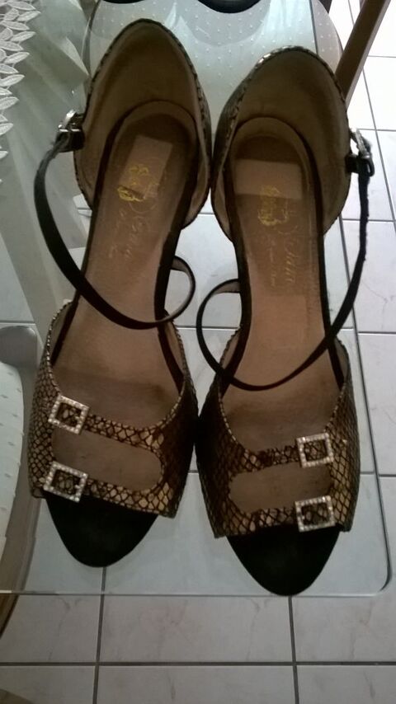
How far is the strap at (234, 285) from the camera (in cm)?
27.4
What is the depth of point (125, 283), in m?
0.290
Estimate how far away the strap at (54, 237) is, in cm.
27.7
